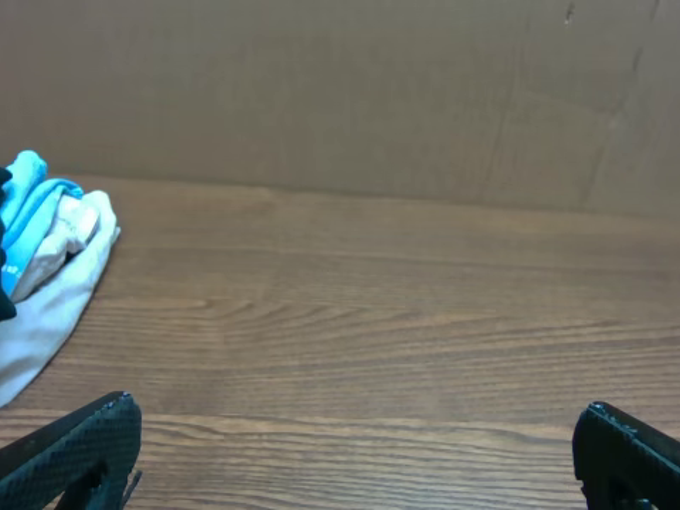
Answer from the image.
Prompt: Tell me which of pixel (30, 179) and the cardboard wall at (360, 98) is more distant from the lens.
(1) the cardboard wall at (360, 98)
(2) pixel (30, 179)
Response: (1)

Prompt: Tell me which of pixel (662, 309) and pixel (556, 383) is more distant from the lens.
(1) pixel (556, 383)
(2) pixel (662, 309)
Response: (2)

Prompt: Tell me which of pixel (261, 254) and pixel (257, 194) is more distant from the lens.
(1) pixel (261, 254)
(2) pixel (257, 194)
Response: (2)

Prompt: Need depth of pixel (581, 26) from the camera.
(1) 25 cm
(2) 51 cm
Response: (2)

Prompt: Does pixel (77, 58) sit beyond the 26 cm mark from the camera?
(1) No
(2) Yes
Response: (2)

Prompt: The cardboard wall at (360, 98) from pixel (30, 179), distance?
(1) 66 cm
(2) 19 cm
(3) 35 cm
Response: (3)

